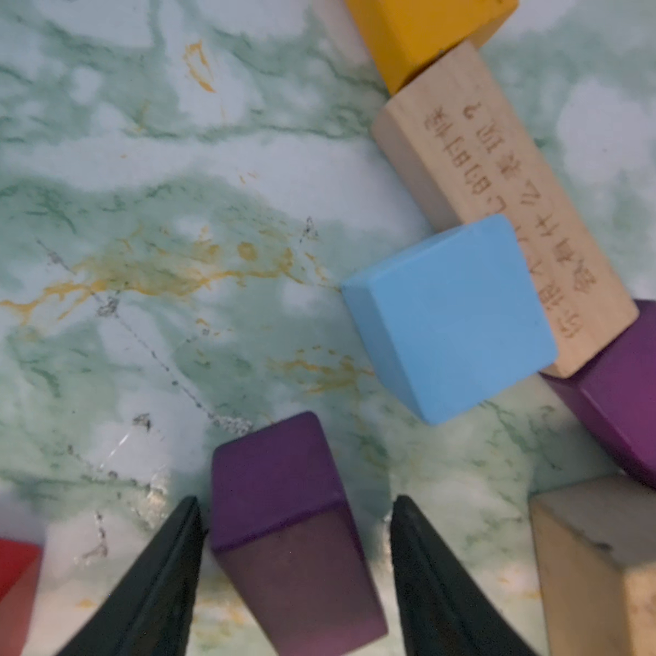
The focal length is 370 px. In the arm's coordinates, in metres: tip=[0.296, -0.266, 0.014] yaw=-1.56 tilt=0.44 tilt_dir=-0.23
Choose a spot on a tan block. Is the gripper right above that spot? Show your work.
Tan block: at (634, 568)
Where the gripper would land: (290, 515)
Offset right in the image ≈ 0.070 m
Offset up in the image ≈ -0.002 m
Image right, in the arm's axes = (cos(yaw), sin(yaw)) = (cos(-1.56), sin(-1.56)) = (0.011, -1.000)
Image up, in the arm's axes = (-sin(yaw), cos(yaw)) = (1.000, 0.011)
Move = offset right × image right + offset up × image up = 0.070 × (0.011, -1.000) + (-0.002) × (1.000, 0.011) = (-0.001, -0.070) m
Goal = tip + move = (0.296, -0.266) + (-0.001, -0.070) = (0.295, -0.336) m
Length of the move = √((-0.001)² + (-0.070)²) = 0.070 m
Lined up (within 0.02 m)? 0.070 ≥ 0.02, so no
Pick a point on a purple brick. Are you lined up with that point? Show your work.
Purple brick: at (276, 482)
Where the gripper would land: (290, 515)
Offset right in the image ≈ -0.004 m
Offset up in the image ≈ 0.013 m
Image right, in the arm's axes = (cos(yaw), sin(yaw)) = (cos(-1.56), sin(-1.56)) = (0.011, -1.000)
Image up, in the arm's axes = (-sin(yaw), cos(yaw)) = (1.000, 0.011)
Move = offset right × image right + offset up × image up = -0.004 × (0.011, -1.000) + 0.013 × (1.000, 0.011) = (0.013, 0.004) m
Goal = tip + move = (0.296, -0.266) + (0.013, 0.004) = (0.309, -0.262) m
Length of the move = √(0.013² + 0.004²) = 0.014 m
Lined up (within 0.02 m)? 0.014 < 0.02, so yes
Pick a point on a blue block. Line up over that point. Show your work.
Blue block: at (451, 318)
Where the gripper would land: (290, 515)
Offset right in the image ≈ 0.034 m
Offset up in the image ≈ 0.049 m
Image right, in the arm's axes = (cos(yaw), sin(yaw)) = (cos(-1.56), sin(-1.56)) = (0.011, -1.000)
Image up, in the arm's axes = (-sin(yaw), cos(yaw)) = (1.000, 0.011)
Move = offset right × image right + offset up × image up = 0.034 × (0.011, -1.000) + 0.049 × (1.000, 0.011) = (0.049, -0.033) m
Goal = tip + move = (0.296, -0.266) + (0.049, -0.033) = (0.345, -0.299) m
Length of the move = √(0.049² + (-0.033)²) = 0.059 m
Lined up already (within 0.02 m)? 0.059 ≥ 0.02, so no
